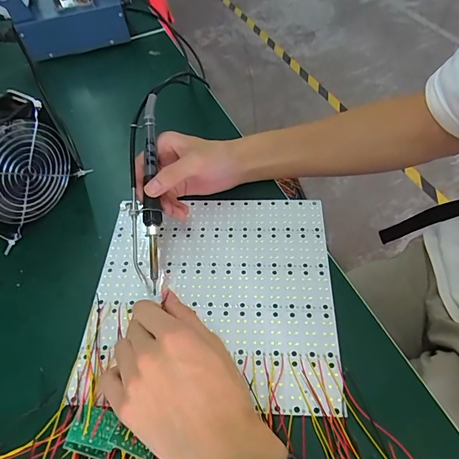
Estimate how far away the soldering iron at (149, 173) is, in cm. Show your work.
Edge pixels: (149, 93), (147, 287)
Actual span parallel to the image plane ~ 20.3 cm
Span in the image = sqrt((149 - 147)**2 + (287 - 93)**2) = 194 px
Focal length ~ 360 px
Depth = focal length * actual span / span in the image = 360 * 20.3 / 194 = 37.7 cm
